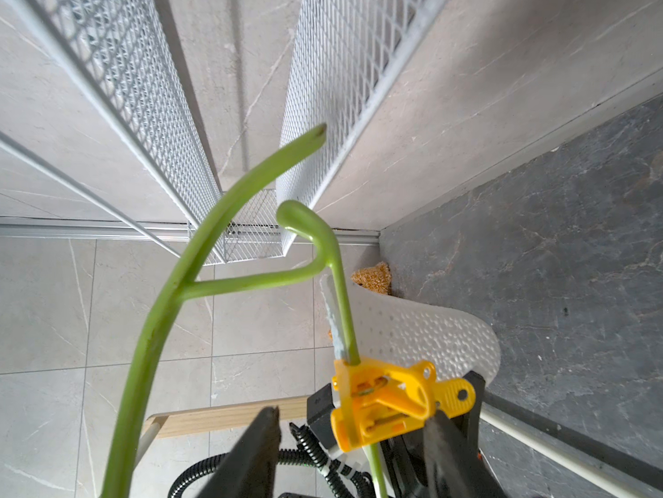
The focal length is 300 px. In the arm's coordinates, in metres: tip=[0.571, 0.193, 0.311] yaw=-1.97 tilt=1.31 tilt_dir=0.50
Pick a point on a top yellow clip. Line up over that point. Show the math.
Top yellow clip: pixel (387, 399)
Going straight down, the gripper lands: right of the image
Offset right in the image ≈ -0.026 m
Offset up in the image ≈ -0.002 m
Image right, in the arm's axes = (cos(yaw), sin(yaw)) = (cos(-1.97), sin(-1.97)) = (-0.389, -0.921)
Image up, in the arm's axes = (-sin(yaw), cos(yaw)) = (0.921, -0.389)
Move = offset right × image right + offset up × image up = -0.026 × (-0.389, -0.921) + (-0.002) × (0.921, -0.389) = (0.008, 0.025) m
Target = tip + move = (0.571, 0.193) + (0.008, 0.025) = (0.579, 0.218) m
Distance to move = √(0.008² + 0.025²) = 0.026 m
Lined up already (within 0.02 m)? 0.026 ≥ 0.02, so no
